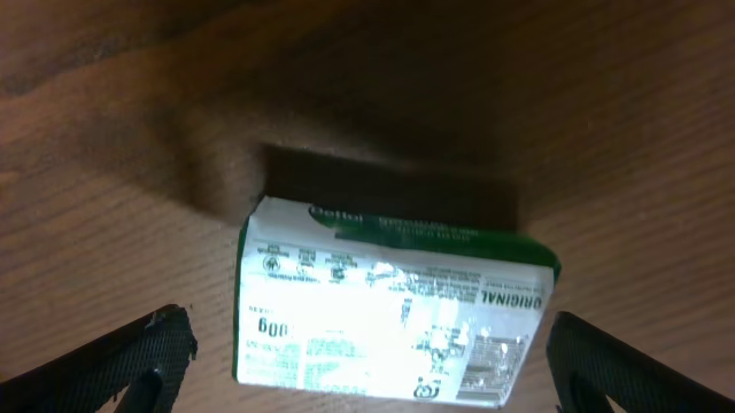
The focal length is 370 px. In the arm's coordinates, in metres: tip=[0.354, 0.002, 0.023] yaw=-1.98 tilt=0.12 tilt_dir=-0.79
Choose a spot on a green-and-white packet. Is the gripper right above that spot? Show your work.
Green-and-white packet: pixel (389, 304)
Spot straight below the gripper: (362, 319)
Offset right in the picture ~ 0.008 m
Offset up in the picture ~ 0.004 m
Picture right, in the arm's axes = (cos(yaw), sin(yaw)) = (cos(-1.98), sin(-1.98)) = (-0.398, -0.917)
Picture up, in the arm's axes = (-sin(yaw), cos(yaw)) = (0.917, -0.398)
Move = offset right * picture right + offset up * picture up = 0.008 * (-0.398, -0.917) + 0.004 * (0.917, -0.398) = (0.000, -0.009) m
Goal = tip + move = (0.354, 0.002) + (0.000, -0.009) = (0.354, -0.007) m
Distance to move = sqrt(0.000**2 + (-0.009)**2) = 0.009 m
Lined up (within 0.02 m)? 0.009 < 0.02, so yes
